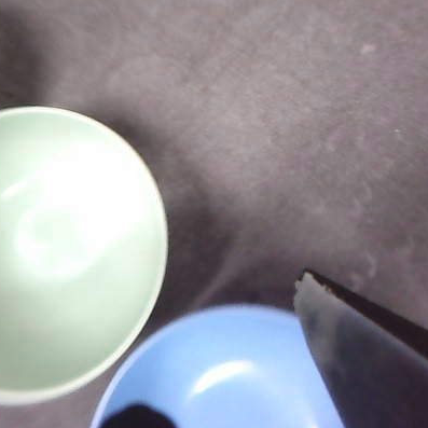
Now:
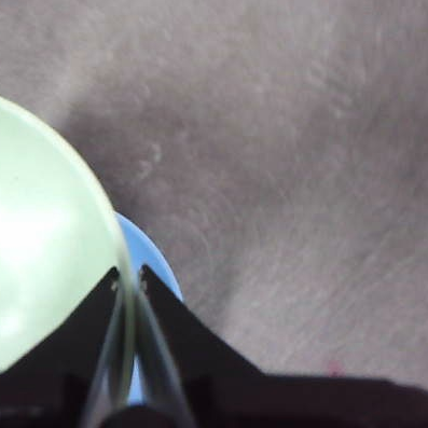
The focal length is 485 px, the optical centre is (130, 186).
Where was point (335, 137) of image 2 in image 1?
out of view
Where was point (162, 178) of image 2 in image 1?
[374, 294]
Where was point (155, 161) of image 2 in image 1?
[369, 276]
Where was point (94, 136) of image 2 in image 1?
[300, 232]
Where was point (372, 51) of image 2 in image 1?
out of view
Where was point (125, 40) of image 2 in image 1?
[349, 134]
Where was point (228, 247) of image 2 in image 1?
out of view
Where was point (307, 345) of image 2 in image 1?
out of view
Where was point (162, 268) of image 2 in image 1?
hidden
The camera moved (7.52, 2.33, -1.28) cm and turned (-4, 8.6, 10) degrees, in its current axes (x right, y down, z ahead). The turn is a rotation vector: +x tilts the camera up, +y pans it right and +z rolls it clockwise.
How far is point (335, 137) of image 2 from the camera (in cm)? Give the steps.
Same point in image 1: out of view, so can't triangulate
Depth by eye ≈ 28.9 cm
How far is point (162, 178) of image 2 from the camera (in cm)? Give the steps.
Same point in image 1: (374, 294)
Lens distortion: small
Without the rotation = (374, 294) rotated by (4, -8.6, -10) degrees = (298, 219)
Disparity in x = 298 - 162 = 136 px
Pixels from centre = 298 - 130 = 168 px
Depth = (focal length * move right - pixels from centre * move ahead) / disparity = (485 * 7.52 - 168 * (-1.28)) / 136 = (3647.2 - (-215.04)) / 136 = 3862.24 / 136 = 28.4 cm
